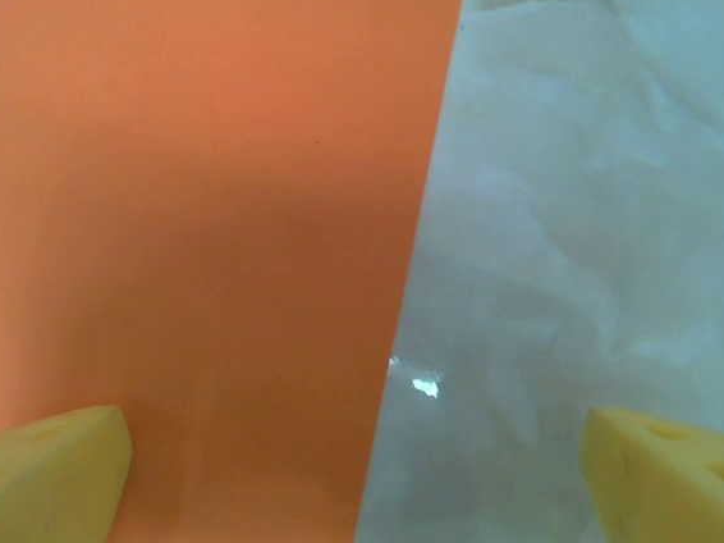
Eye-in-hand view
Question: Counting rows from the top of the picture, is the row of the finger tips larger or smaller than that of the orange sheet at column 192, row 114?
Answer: larger

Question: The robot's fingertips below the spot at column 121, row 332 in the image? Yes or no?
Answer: yes

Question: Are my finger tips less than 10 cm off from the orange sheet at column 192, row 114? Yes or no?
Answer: yes

